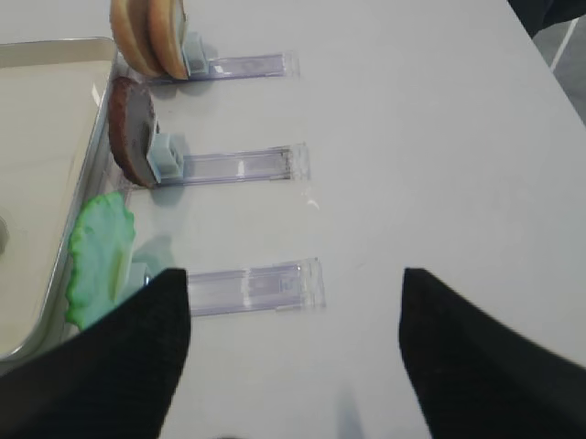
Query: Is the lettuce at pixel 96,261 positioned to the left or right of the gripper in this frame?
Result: Confirmed: left.
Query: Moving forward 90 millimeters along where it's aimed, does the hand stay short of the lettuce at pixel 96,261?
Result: Yes.
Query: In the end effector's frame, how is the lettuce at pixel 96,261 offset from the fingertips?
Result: Move the gripper 119 millimeters left, 64 millimeters down and 137 millimeters forward.
